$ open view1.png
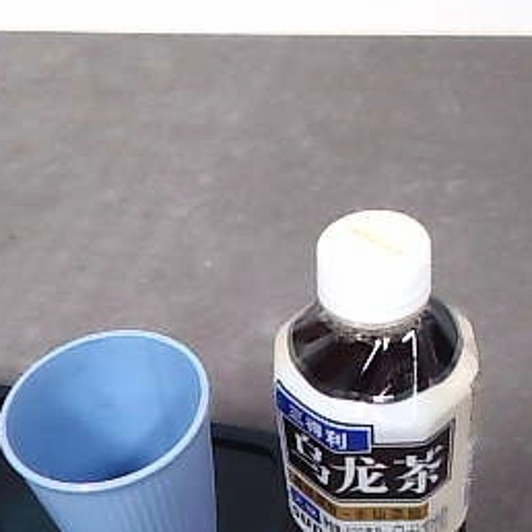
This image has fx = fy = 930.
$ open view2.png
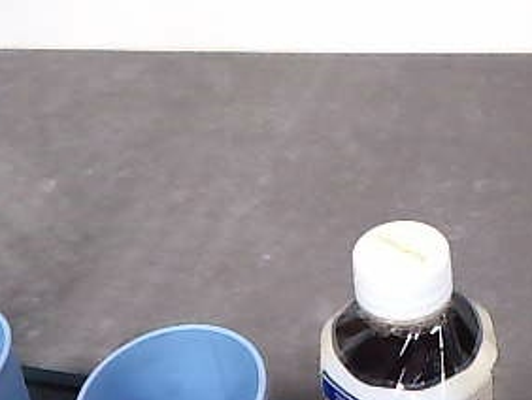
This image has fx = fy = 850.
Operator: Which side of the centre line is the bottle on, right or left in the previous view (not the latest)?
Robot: right
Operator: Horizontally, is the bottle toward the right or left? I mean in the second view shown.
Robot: right
